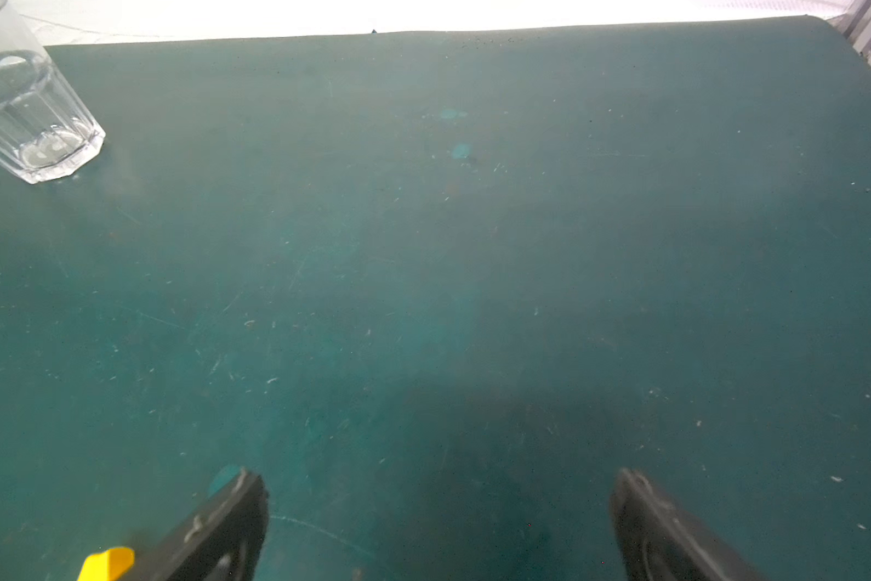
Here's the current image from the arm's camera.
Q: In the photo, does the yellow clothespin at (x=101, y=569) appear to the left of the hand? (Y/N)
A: Y.
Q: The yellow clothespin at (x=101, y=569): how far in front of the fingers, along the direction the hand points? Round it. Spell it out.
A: One centimetre.
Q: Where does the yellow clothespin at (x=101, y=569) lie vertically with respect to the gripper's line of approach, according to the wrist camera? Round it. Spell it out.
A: Down five centimetres.
